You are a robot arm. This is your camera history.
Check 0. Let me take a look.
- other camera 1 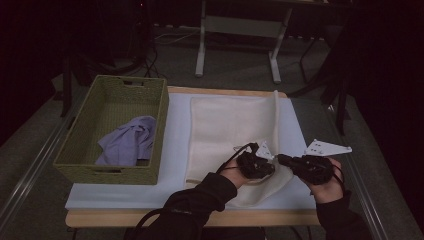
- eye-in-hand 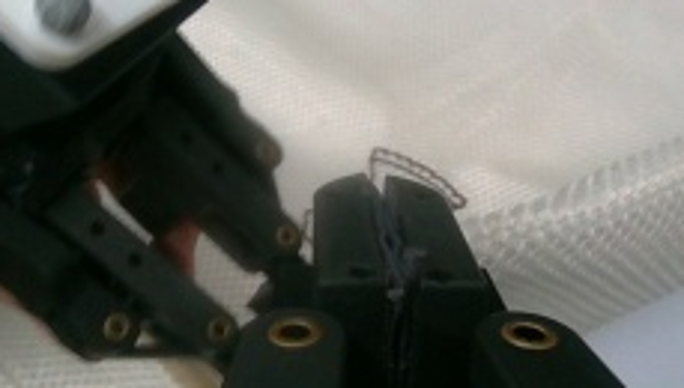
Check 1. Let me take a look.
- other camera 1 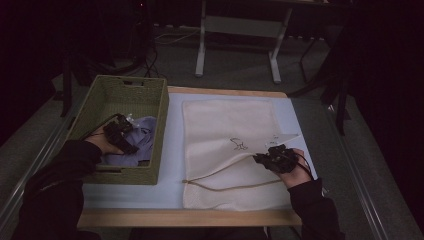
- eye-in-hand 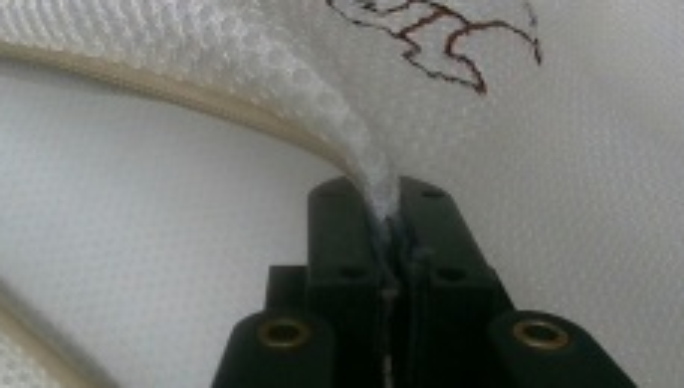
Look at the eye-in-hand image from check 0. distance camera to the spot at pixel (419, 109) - 34.0 centimetres
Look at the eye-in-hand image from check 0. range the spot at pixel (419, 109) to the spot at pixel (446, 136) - 2.2 centimetres
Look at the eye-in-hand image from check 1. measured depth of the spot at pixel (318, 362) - 7.0 centimetres
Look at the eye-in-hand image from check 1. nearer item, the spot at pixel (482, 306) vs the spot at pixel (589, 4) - the spot at pixel (482, 306)
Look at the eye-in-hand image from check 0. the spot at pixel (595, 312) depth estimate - 20.7 centimetres
